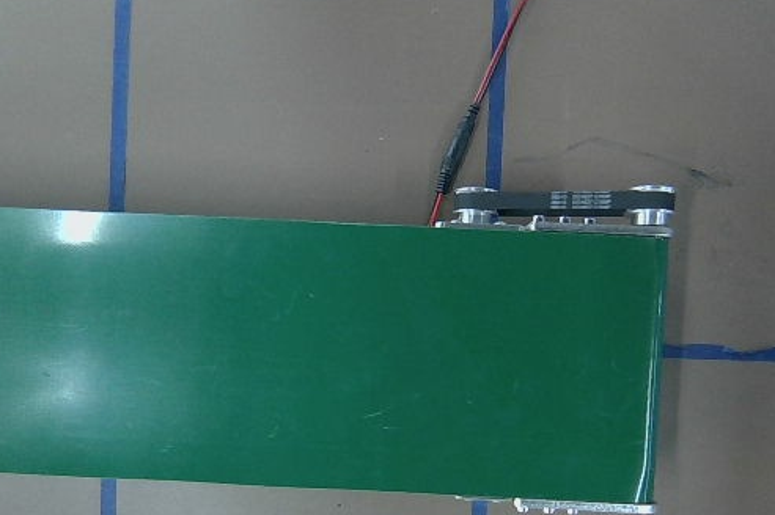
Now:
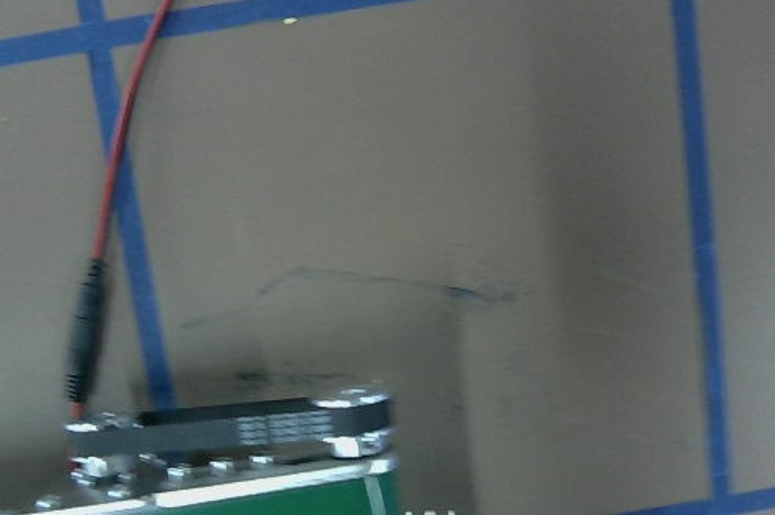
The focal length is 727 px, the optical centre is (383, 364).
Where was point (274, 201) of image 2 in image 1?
[590, 93]
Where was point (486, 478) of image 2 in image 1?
[692, 302]
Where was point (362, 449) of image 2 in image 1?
[655, 220]
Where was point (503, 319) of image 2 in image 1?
[722, 197]
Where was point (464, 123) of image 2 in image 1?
[718, 67]
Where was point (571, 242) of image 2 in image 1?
[774, 155]
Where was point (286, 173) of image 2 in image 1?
[602, 77]
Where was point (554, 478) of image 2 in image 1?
[737, 312]
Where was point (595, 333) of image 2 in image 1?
out of view
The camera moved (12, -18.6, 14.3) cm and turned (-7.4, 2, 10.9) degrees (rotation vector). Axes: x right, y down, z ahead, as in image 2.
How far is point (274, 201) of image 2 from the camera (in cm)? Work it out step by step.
Same point in image 1: (590, 93)
Lens distortion: small
With the camera's turn undone = (590, 93) rotated by (7.4, -2, -10.9) degrees = (508, -51)
Disparity in y = -51 − 201 = -252 px
Pixels from centre = -51 − 364 = -415 px
Depth = (focal length × move down − pixels from centre × move ahead) / disparity = (727 × (-18.6) − (-415) × 14.3) / (-252) = (-13522.2 − (-5934.5)) / (-252) = -7587.7 / (-252) = 30.1 cm
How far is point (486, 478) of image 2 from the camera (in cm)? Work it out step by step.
Same point in image 1: (692, 302)
Lens distortion: small
With the camera's turn undone = (692, 302) rotated by (7.4, -2, -10.9) degrees = (643, 152)
Disparity in y = 152 − 478 = -326 px
Pixels from centre = 152 − 364 = -212 px
Depth = (focal length × move down − pixels from centre × move ahead) / disparity = (727 × (-18.6) − (-212) × 14.3) / (-326) = (-13522.2 − (-3031.6)) / (-326) = -10490.6 / (-326) = 32.2 cm
